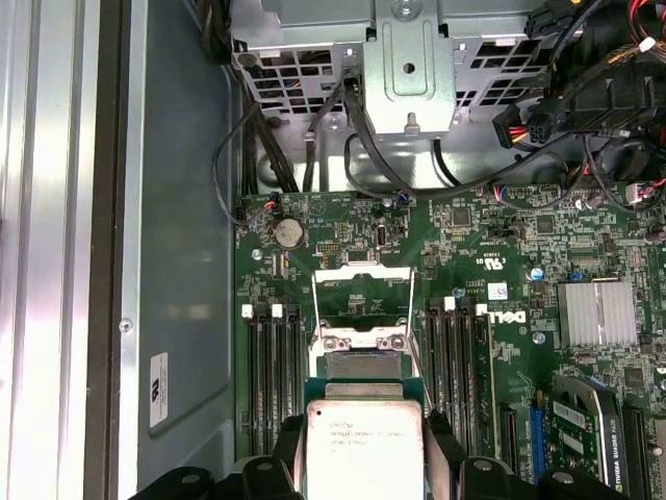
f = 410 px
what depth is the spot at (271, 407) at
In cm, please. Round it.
28 centimetres.
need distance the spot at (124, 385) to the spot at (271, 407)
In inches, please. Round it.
6 inches.
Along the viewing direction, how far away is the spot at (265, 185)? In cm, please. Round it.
32 centimetres.
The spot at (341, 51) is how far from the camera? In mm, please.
234 millimetres.
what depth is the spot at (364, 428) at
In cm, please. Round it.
15 centimetres.
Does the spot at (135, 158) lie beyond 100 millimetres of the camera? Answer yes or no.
Yes.
